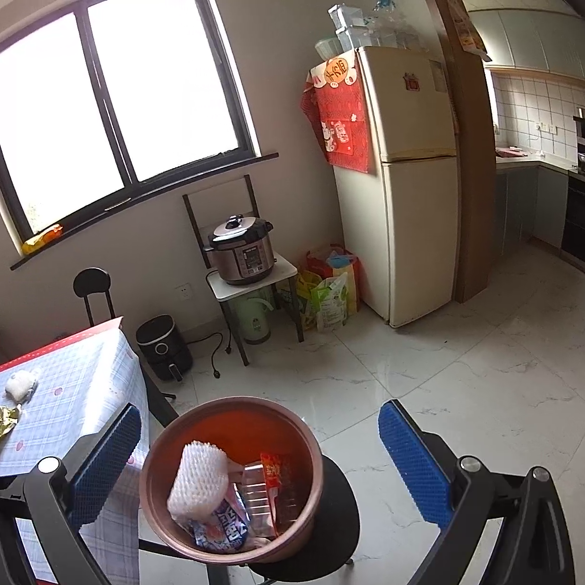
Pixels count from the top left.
Q: To pick up the rice cooker, how wide is it across? Answer in a sentence.
A: It's about 11.4 in across.
Q: I want the one farther from the camera, the rice cooker or the brown trash bin. Tell me briefly.
A: Probably the rice cooker.
Q: What's the z-distance of the fridge from the camera? Answer in a sentence.
A: Its depth is about 42.5 in.
